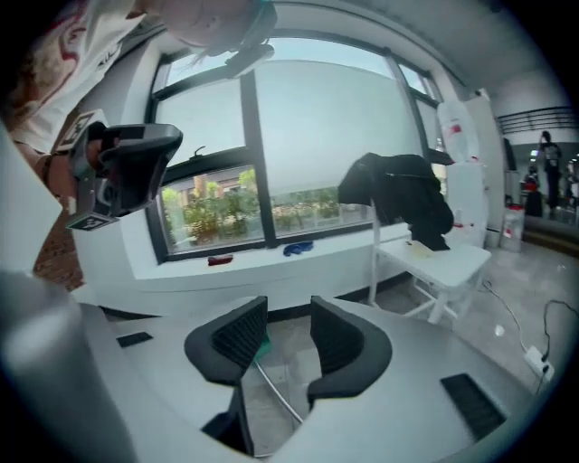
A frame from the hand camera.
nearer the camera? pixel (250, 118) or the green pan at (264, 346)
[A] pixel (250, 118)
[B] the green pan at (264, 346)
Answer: B
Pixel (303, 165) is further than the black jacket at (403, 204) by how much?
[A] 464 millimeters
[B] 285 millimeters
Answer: A
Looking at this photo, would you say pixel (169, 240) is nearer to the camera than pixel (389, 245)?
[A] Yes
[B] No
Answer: B
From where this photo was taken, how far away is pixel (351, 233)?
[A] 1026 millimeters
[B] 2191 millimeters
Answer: A
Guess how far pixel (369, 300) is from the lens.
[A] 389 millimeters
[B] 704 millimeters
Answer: B
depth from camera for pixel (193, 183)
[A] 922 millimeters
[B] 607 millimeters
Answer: A
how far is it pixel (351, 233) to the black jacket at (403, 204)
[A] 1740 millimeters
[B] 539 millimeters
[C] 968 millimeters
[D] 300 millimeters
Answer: B
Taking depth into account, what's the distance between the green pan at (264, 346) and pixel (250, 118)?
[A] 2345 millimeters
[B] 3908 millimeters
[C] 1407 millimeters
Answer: C
